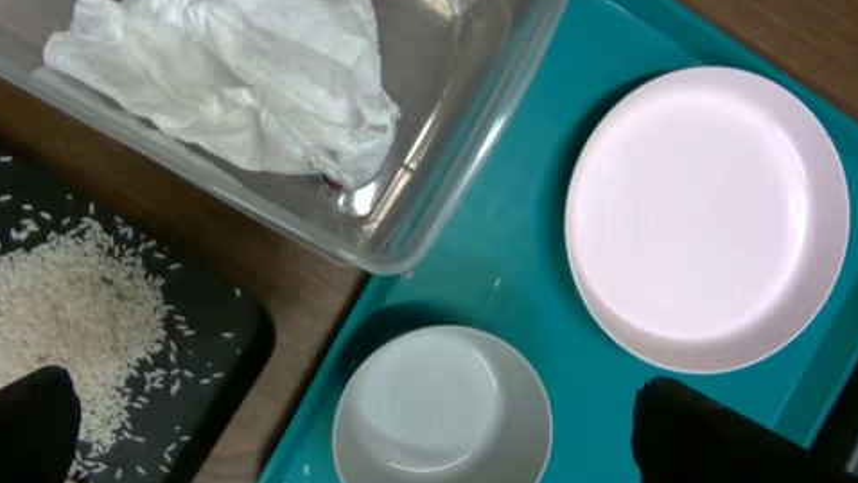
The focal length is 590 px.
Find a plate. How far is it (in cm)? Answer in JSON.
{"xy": [706, 207], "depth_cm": 37.3}
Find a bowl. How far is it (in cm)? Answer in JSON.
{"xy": [442, 422], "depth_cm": 35.7}
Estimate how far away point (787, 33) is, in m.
0.379
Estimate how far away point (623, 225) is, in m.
0.366
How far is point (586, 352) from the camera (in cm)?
36.9
